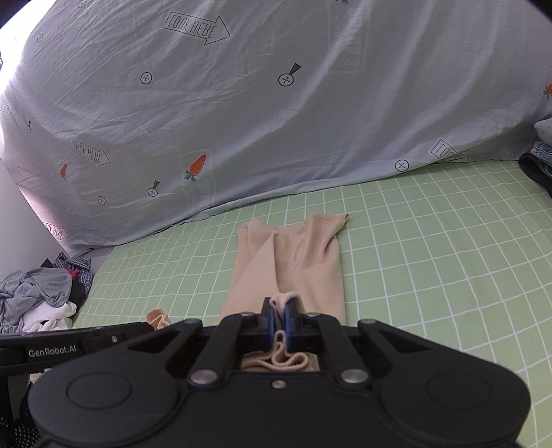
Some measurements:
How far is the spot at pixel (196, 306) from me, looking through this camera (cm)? 40.2
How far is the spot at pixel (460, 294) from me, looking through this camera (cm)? 26.0
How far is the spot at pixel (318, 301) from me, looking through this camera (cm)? 31.8
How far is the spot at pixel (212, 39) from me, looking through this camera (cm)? 36.0
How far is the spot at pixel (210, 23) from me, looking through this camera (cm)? 33.7
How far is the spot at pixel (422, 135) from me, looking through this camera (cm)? 43.1
